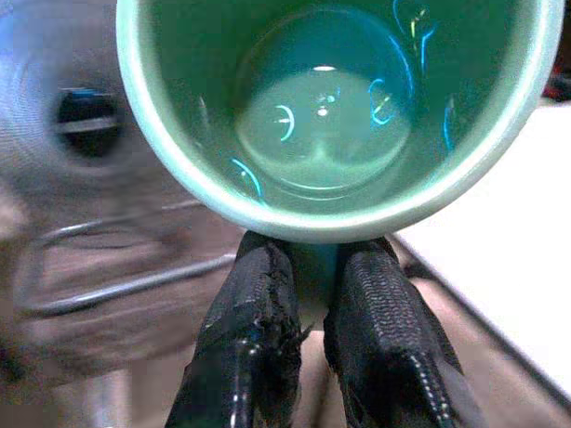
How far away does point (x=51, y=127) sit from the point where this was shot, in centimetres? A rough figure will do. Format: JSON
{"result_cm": 49}
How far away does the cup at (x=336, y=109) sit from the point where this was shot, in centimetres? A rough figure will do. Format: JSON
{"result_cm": 12}
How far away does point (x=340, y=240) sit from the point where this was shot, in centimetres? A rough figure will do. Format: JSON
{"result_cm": 7}
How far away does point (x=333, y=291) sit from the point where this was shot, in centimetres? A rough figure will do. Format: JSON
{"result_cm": 8}
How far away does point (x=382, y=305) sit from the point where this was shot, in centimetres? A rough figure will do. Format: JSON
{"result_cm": 6}
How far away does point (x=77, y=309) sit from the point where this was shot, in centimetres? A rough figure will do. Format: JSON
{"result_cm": 59}
